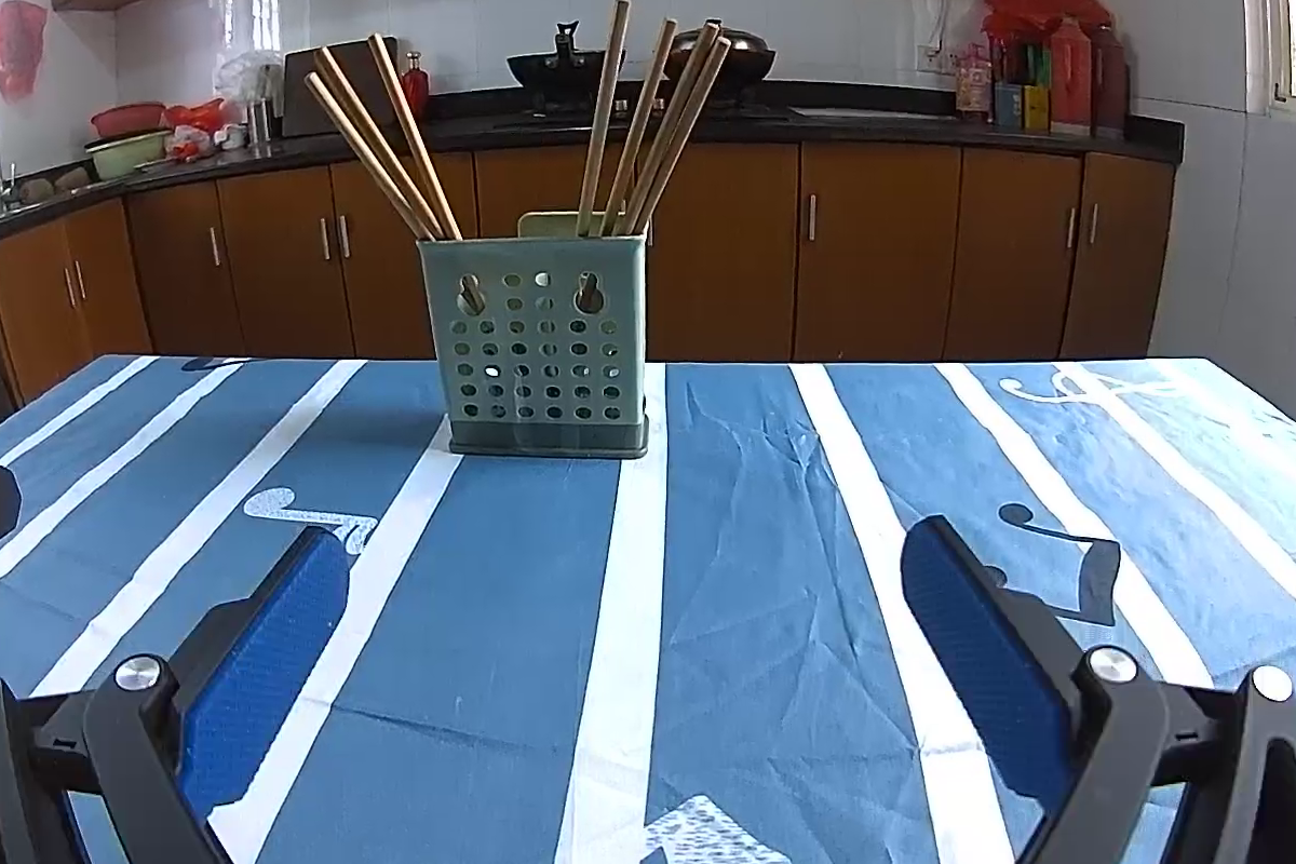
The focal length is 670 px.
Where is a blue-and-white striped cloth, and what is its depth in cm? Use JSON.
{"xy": [624, 748], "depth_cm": 22.0}
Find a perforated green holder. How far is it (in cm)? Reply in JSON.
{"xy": [540, 368], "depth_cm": 40.6}
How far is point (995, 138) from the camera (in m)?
1.425
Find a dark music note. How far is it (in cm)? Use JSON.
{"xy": [1098, 568], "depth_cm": 28.2}
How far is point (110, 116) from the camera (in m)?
1.719
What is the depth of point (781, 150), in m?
1.477
